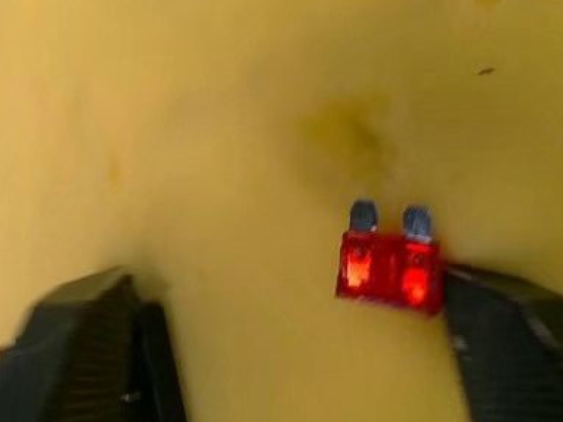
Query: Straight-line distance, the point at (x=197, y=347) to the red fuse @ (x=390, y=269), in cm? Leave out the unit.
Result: 4.5
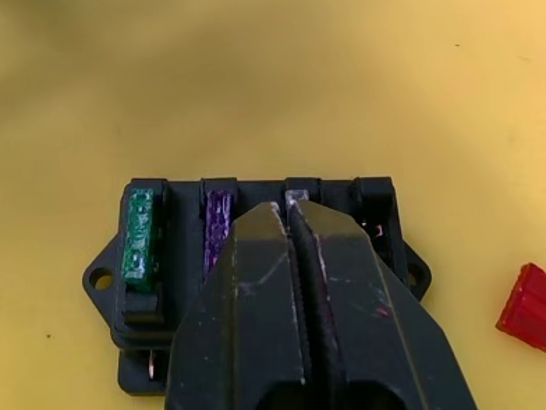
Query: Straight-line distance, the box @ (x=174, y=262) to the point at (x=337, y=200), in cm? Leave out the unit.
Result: 4.3
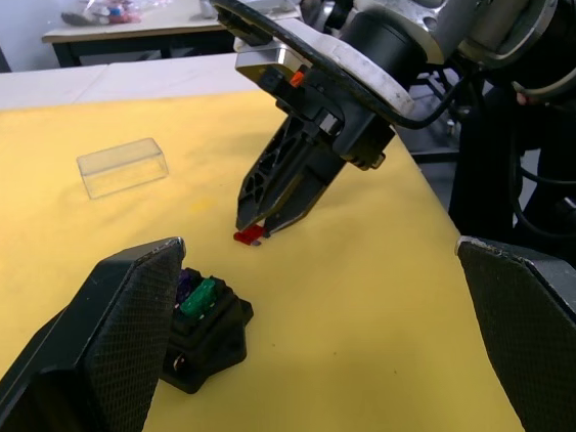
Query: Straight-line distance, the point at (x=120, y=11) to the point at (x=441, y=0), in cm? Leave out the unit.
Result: 97.3
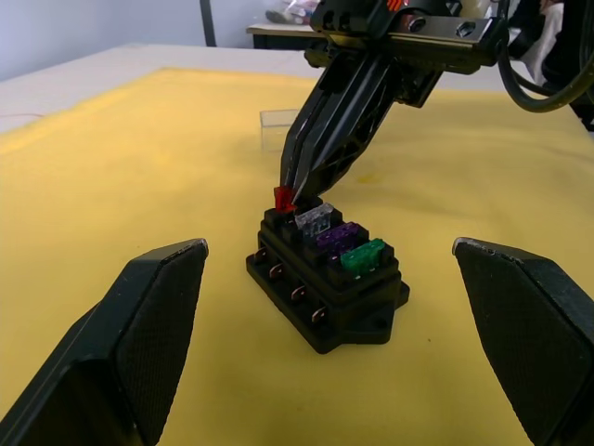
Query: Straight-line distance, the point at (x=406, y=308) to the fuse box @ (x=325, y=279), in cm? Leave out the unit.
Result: 4.5
